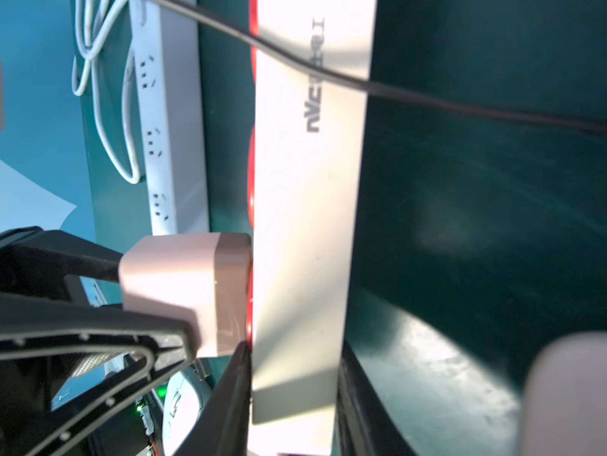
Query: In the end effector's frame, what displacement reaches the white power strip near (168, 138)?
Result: 7.4 centimeters to the left, 5.9 centimeters up and 9.6 centimeters forward to get there.
